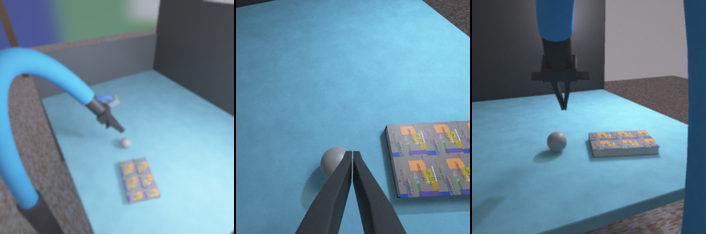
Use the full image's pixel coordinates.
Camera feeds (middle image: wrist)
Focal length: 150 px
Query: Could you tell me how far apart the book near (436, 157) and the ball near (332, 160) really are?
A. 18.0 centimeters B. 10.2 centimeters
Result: A.
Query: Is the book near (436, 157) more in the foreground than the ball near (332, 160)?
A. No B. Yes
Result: A.
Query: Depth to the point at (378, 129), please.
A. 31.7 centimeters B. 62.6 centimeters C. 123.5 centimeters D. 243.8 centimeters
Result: A.
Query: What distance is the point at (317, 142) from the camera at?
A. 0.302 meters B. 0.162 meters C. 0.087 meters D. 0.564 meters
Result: A.
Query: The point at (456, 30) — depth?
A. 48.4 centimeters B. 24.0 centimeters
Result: A.
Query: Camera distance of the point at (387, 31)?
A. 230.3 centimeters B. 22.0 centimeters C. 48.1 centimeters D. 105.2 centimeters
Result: C.
